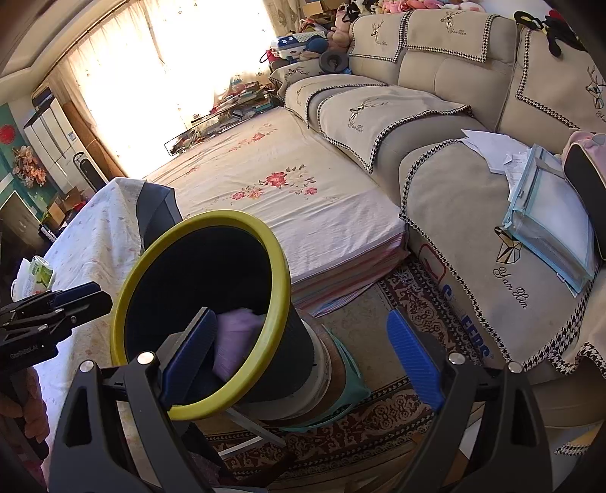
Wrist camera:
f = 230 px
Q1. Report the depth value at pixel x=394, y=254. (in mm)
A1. 820

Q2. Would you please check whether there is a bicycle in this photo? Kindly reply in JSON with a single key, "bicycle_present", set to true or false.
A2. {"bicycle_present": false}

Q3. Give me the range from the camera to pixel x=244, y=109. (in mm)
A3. 2035

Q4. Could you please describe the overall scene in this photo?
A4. This is a living room with a beige sofa draped in covers with checkered trim, next to a low, bed-like surface with a floral cover. In the foreground, a dark bucket with a yellow rim holds a purple item, and black gripper parts with blue pads are in view. Bright light comes through the curtains at the back, and soft toys sit along the top of the sofa.

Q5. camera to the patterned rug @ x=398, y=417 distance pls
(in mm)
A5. 550

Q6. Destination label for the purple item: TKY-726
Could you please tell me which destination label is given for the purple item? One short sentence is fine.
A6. The destination label for the purple item is TKY-726.

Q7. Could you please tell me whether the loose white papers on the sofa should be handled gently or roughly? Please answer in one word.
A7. Gently

